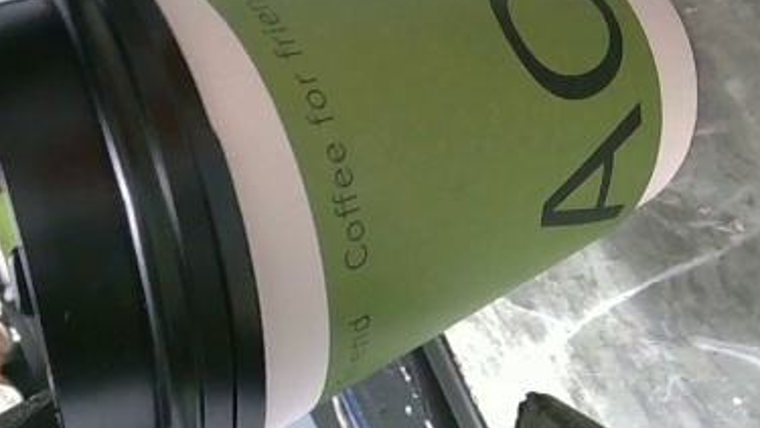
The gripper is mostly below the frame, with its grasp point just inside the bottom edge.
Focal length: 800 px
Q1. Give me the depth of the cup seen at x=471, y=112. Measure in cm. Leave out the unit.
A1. 12.6

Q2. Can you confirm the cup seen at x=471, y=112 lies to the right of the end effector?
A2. Yes

